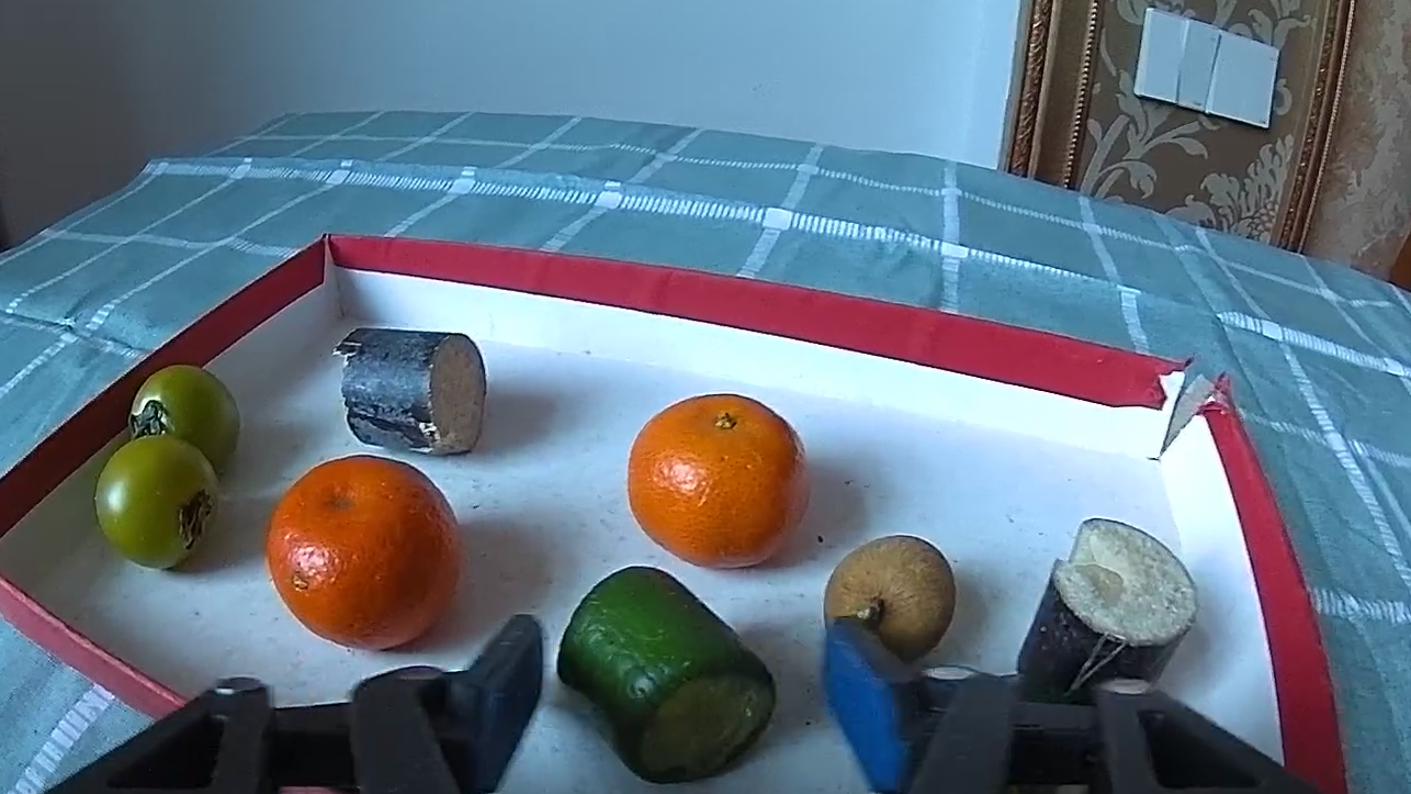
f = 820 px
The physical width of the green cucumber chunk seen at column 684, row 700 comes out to 2.9 cm.
